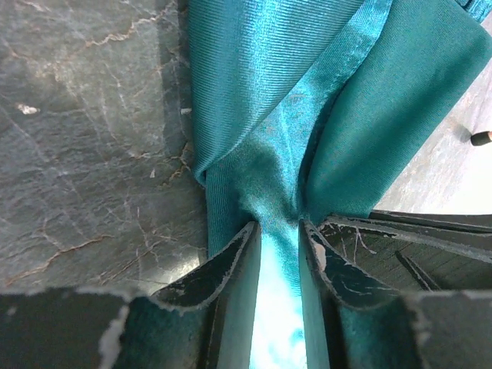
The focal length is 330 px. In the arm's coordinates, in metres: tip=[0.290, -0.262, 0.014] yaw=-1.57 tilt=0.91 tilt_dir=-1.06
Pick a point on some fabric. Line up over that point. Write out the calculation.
Fabric: at (326, 92)
Where the gripper would land: (273, 226)
Gap right in the image ≈ 0.034 m
Gap up in the image ≈ 0.054 m
Image right, in the arm's axes = (cos(yaw), sin(yaw)) = (cos(-1.57), sin(-1.57)) = (0.001, -1.000)
Image up, in the arm's axes = (-sin(yaw), cos(yaw)) = (1.000, 0.001)
Move = gap right × image right + gap up × image up = 0.034 × (0.001, -1.000) + 0.054 × (1.000, 0.001) = (0.054, -0.034) m
Target = tip + move = (0.290, -0.262) + (0.054, -0.034) = (0.344, -0.296) m
Length of the move = √(0.054² + (-0.034)²) = 0.064 m
Lined up already (within 0.02 m)? 0.064 ≥ 0.02, so no
